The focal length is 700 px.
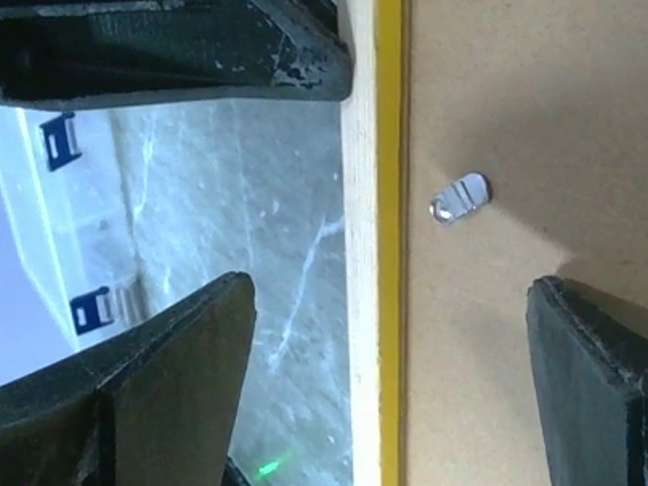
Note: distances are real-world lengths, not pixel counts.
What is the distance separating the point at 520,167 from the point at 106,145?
316mm

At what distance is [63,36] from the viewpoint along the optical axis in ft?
0.560

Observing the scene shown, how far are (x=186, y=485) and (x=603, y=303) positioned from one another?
85 mm

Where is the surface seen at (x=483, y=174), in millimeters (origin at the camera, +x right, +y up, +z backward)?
(36, 16, -154)

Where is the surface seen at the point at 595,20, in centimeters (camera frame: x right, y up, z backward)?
(4.8, 4.0, -11.7)

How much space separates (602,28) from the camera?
0.382 feet

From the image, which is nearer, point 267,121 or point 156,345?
point 156,345

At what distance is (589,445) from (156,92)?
127 millimetres

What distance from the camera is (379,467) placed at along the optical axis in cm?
22.5

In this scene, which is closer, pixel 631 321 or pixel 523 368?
pixel 631 321

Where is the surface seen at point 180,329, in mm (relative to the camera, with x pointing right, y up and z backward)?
(-21, -13, -111)

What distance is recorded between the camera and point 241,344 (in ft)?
0.470

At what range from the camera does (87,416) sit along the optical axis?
0.081m

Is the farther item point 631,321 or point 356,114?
point 356,114

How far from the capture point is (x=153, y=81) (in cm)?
17.4

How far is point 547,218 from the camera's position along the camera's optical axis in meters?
0.142

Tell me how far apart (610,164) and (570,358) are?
41mm

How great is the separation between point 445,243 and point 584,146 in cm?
5.3

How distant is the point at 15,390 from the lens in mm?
91

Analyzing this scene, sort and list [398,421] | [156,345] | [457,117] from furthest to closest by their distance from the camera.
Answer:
[398,421], [457,117], [156,345]

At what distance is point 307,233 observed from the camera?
257 mm

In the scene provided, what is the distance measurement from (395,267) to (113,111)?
26.4 cm

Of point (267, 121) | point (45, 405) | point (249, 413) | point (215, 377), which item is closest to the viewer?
point (45, 405)
